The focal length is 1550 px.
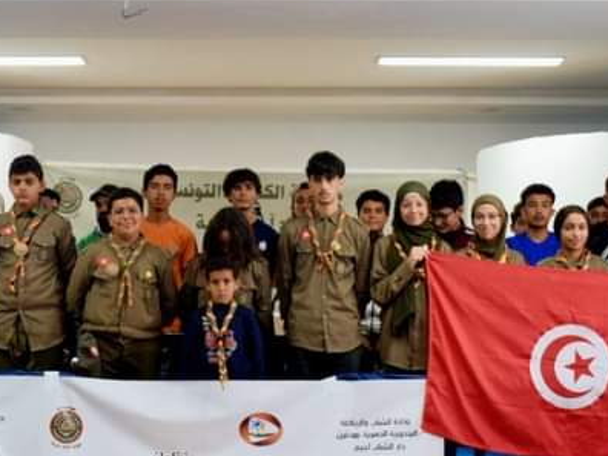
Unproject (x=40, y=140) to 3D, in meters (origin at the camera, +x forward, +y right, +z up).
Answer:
(16.50, -2.82, 0.94)

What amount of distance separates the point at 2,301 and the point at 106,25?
3557 mm

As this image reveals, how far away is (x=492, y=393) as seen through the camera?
9.27 meters

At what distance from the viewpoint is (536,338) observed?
367 inches

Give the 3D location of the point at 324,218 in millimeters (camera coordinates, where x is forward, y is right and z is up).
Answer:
(9628, 126, 55)

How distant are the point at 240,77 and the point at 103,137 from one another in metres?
2.32

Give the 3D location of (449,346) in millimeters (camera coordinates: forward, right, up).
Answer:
(9252, 861, -706)

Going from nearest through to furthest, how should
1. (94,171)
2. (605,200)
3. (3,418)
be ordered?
(3,418) < (605,200) < (94,171)

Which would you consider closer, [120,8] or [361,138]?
[120,8]

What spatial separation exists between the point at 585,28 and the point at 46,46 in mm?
4553

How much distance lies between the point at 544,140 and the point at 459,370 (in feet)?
18.0

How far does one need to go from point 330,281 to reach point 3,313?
208 centimetres

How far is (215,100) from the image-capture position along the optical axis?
15.6 meters

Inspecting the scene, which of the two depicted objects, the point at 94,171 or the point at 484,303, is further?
the point at 94,171

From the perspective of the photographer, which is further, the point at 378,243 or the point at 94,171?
the point at 94,171

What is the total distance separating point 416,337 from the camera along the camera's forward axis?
30.8 ft

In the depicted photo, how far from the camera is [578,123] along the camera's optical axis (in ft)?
53.6

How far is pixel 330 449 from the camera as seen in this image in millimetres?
9092

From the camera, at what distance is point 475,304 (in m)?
9.32

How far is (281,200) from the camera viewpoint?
48.6ft

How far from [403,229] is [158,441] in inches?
82.6

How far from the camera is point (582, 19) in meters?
12.3

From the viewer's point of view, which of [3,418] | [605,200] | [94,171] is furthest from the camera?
[94,171]
